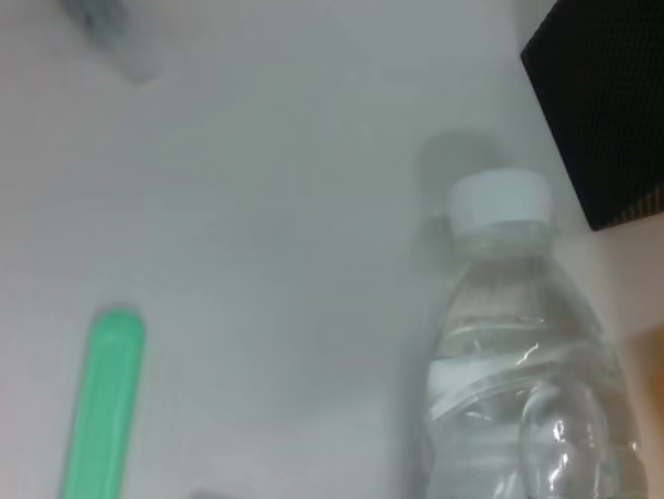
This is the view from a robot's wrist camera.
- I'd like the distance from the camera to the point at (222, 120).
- 30 cm
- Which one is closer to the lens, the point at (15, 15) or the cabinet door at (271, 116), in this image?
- No cabinet door in view, so I can't say.
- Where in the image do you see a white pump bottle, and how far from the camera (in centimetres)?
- This image doesn't seem to have a white pump bottle in it.
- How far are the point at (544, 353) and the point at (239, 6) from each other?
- 16 cm
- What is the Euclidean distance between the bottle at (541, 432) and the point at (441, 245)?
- 8 cm
